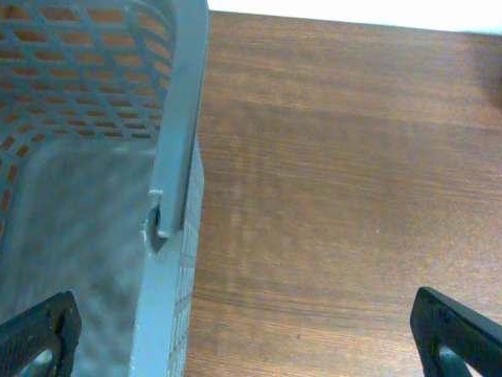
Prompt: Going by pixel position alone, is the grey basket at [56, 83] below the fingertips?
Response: No.

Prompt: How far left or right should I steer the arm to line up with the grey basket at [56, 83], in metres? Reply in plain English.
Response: The left/right gap between the gripper fingers and the grey basket at [56, 83] measures 0.18 m left.

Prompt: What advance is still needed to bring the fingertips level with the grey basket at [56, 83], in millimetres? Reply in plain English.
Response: Counting only the direction the gripper points, the grey basket at [56, 83] is ahead of the jaw tips by 256 mm.

